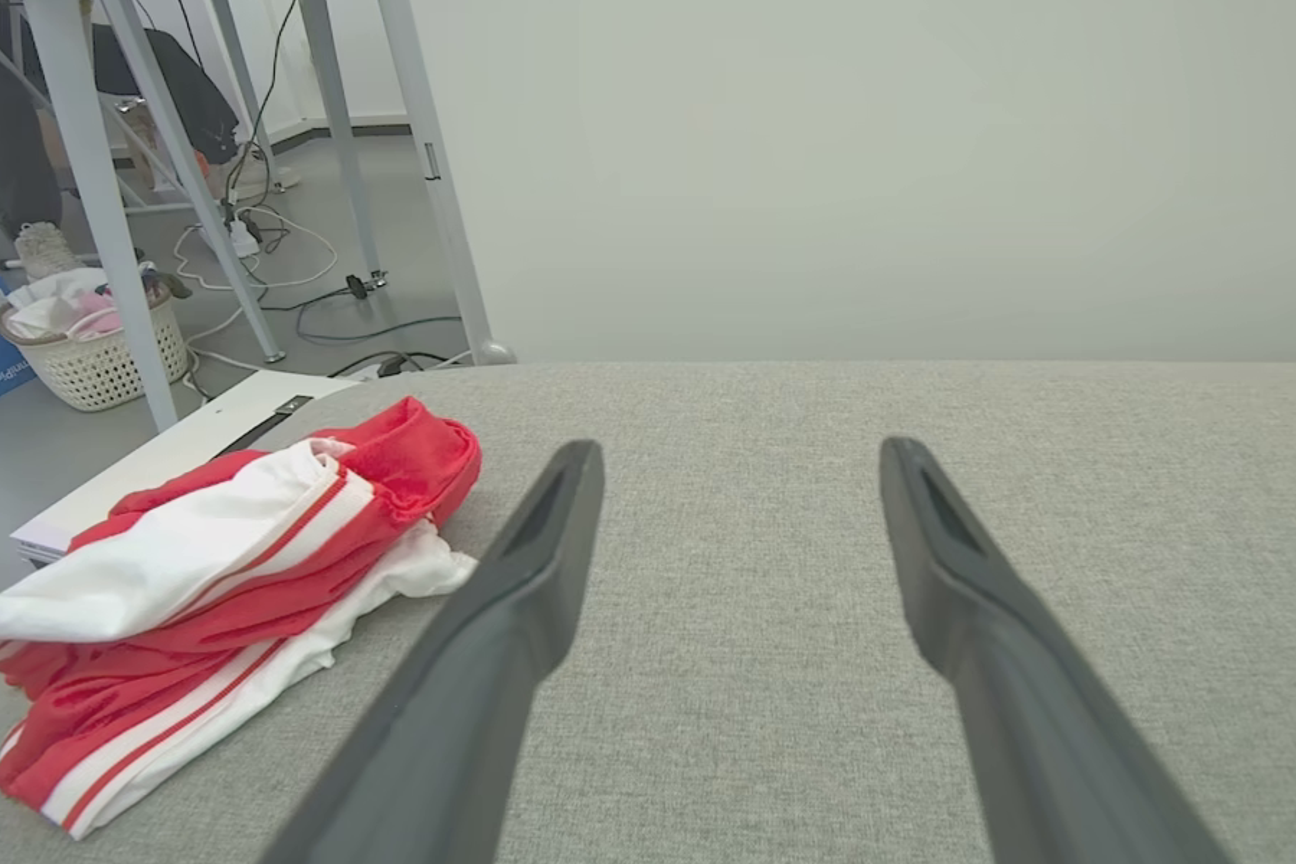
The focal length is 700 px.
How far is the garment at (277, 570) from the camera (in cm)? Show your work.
Real size ≈ 18.1 cm
Endpoints: (28, 711), (480, 457)
Size in pixels = √((480 − 28)² + (711 − 457)²) = 518 px
Distance = focal length × real size / size in pixels = 700 × 18.1 / 518 = 24.5 cm
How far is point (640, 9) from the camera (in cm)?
55.8
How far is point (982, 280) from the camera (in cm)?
64.5
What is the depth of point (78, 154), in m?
0.818
